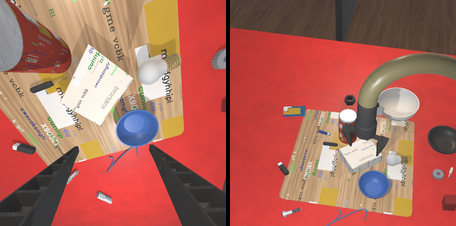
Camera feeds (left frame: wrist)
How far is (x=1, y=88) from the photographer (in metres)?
0.211

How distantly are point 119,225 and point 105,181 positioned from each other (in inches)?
13.32

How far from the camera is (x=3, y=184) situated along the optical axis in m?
0.334

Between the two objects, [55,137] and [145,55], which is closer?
[145,55]

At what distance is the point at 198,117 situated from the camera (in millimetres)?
249

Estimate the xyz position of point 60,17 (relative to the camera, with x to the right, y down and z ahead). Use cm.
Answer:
(-9.3, -17.1, 16.8)

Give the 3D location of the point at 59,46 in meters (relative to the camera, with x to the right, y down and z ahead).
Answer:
(-0.082, -0.101, 0.144)

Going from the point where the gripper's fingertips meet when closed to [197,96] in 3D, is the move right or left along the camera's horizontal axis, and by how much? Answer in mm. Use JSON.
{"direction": "right", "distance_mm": 205}

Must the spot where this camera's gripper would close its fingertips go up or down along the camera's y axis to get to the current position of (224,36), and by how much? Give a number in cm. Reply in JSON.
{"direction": "up", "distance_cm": 19.1}

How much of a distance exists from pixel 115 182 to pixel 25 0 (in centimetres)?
50.3

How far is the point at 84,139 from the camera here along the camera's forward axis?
0.876 ft

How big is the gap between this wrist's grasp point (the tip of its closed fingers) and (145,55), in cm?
19.0

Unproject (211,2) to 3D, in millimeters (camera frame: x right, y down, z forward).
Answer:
(173, -194, 166)

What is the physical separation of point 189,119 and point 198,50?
15.8cm

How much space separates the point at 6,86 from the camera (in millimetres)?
210

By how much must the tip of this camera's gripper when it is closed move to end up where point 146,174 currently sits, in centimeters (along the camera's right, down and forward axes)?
(11.6, 17.4, 21.7)

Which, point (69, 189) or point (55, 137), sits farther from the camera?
point (69, 189)

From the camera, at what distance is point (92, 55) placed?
6.16 inches

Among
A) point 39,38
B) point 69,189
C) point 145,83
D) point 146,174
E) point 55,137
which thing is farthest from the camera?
point 69,189

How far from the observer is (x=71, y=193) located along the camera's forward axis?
0.359 m

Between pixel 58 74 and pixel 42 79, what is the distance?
0.038 metres

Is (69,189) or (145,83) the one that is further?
(69,189)

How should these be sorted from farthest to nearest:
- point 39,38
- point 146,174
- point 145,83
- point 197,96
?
point 146,174
point 197,96
point 145,83
point 39,38

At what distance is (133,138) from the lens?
9.90 inches

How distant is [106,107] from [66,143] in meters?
0.176

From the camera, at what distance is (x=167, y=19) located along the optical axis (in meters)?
0.172

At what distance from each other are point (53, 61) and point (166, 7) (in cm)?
21.4
